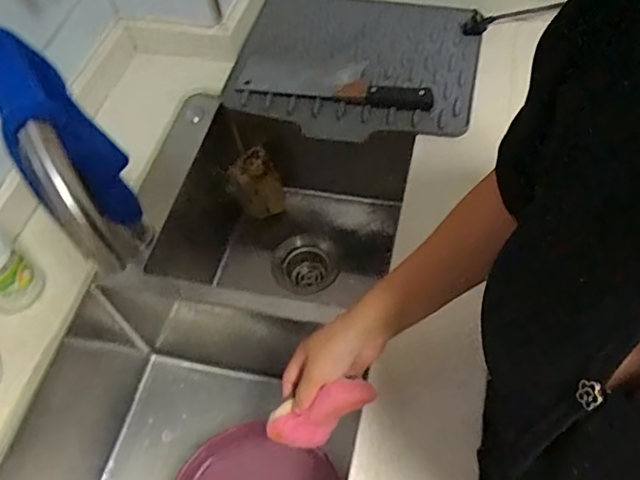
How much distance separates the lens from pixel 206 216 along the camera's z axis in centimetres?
89.7

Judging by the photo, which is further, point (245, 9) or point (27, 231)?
point (245, 9)

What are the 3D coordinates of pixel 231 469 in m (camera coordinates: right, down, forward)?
(-0.107, 0.278, 0.680)

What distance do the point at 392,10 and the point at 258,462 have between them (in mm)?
702

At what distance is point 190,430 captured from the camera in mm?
808

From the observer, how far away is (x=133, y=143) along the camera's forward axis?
977mm

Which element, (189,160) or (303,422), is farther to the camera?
(189,160)

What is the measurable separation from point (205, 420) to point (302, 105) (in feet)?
1.56

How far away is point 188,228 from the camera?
892 millimetres

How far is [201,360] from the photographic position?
0.83 meters

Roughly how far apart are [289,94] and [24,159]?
0.49m

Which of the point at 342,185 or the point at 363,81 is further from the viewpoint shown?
the point at 342,185

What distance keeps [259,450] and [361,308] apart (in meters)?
0.30

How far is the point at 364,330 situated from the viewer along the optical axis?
0.50 metres

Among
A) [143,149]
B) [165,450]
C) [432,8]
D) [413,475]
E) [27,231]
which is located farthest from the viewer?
[143,149]

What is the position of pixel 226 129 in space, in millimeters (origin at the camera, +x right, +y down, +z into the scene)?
(-132, -158, 800)

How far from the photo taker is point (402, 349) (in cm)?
57.1

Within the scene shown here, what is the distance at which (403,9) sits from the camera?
888mm

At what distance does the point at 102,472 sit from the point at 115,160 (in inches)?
17.90

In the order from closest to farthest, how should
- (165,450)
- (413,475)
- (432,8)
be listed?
(413,475), (165,450), (432,8)

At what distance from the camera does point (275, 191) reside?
35.81 inches

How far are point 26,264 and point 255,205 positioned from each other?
361 mm

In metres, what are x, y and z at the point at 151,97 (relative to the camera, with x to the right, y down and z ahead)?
(-0.276, -0.234, 0.930)
